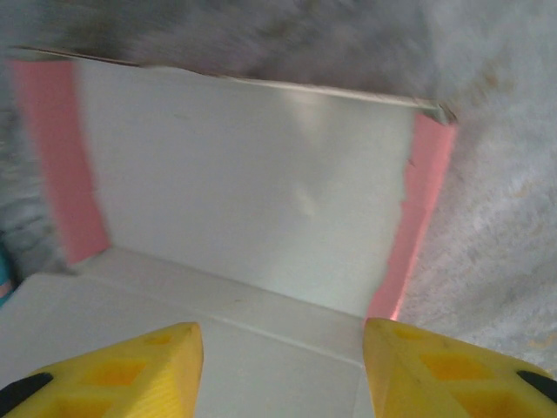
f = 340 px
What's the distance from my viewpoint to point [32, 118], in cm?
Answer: About 18.9 centimeters.
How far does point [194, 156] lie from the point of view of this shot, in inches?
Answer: About 7.5 inches.
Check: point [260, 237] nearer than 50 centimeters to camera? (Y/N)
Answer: Y.
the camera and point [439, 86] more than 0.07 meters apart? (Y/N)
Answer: Y.
